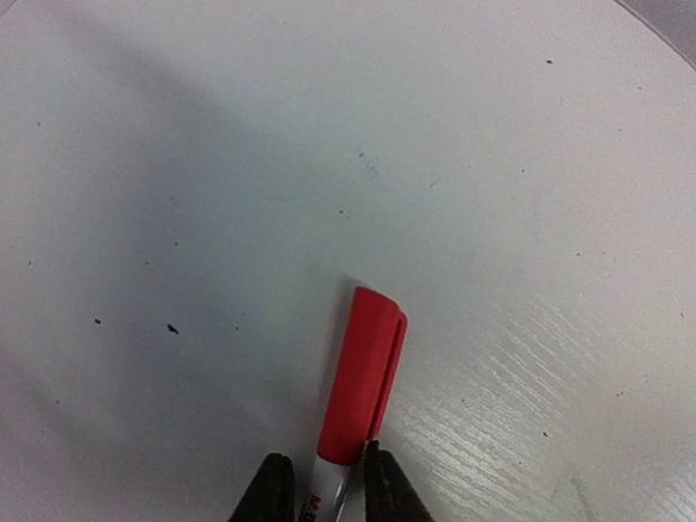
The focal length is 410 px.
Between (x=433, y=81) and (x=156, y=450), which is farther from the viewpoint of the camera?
(x=433, y=81)

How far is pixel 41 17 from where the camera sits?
4.88 inches

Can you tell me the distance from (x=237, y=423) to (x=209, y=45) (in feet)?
0.382

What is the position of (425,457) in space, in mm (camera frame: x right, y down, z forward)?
(20, 50, 96)

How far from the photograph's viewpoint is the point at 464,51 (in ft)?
0.387

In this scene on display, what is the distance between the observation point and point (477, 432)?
97mm

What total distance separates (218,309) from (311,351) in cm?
2.6

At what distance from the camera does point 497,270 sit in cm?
10.5

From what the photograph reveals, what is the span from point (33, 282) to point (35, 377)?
0.030 meters

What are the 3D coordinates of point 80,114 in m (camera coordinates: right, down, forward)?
(-0.091, -0.051, 0.113)

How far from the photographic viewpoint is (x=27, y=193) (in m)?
0.108

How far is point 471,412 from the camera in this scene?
9.8 cm

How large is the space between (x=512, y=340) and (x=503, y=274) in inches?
0.70

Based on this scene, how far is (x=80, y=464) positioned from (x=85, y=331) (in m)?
0.041

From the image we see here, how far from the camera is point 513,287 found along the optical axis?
0.342ft

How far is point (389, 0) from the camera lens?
0.400ft

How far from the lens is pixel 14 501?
8.8 cm

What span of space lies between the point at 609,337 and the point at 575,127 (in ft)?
0.215

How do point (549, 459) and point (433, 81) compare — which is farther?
point (433, 81)

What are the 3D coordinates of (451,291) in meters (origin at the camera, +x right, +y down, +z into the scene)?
(0.027, 0.008, 0.104)
